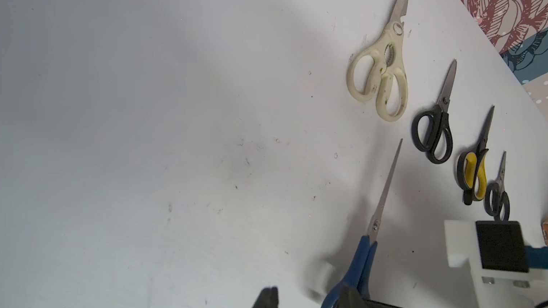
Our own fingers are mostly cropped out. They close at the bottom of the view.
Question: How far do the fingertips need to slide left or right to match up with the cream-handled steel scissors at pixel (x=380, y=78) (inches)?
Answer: Right 3.3 in.

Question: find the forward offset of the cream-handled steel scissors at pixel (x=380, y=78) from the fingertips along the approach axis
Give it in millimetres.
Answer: About 236 mm.

